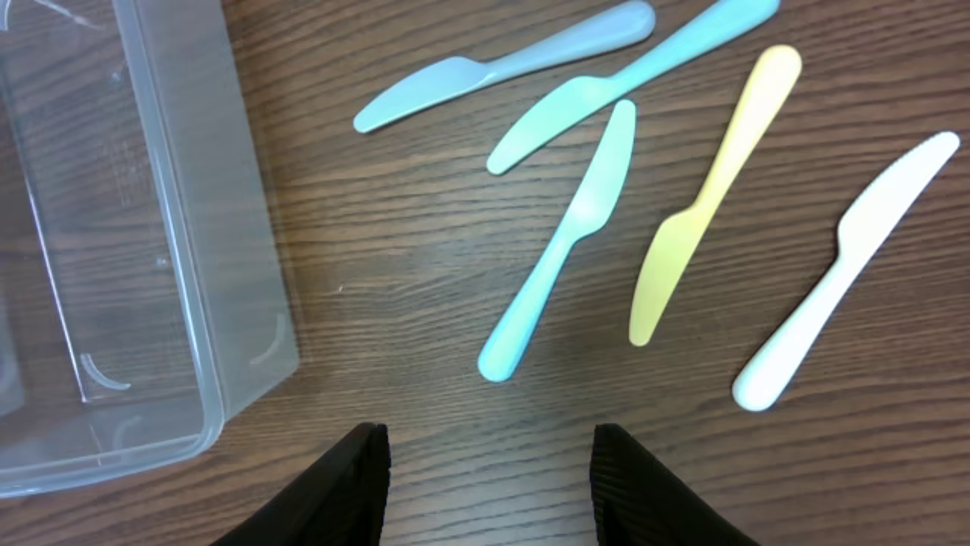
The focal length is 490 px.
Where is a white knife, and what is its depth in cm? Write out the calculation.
Pixel: (876, 211)
Endpoints: (740, 405), (932, 138)
Size in the image = √((932 - 740)² + (405 - 138)²) = 329 px
True size ≈ 16.8 cm
Distance from the camera = focal length · true size / size in the image = 490 · 16.8 / 329 = 25.0 cm
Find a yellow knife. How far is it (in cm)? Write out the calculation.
Pixel: (776, 73)
Endpoints: (629, 329), (789, 47)
Size in the image = √((789 - 629)² + (329 - 47)²) = 324 px
True size ≈ 16.9 cm
Distance from the camera = focal length · true size / size in the image = 490 · 16.9 / 324 = 25.6 cm
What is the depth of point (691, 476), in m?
0.280
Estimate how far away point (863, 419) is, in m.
0.265
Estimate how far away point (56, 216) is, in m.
0.322
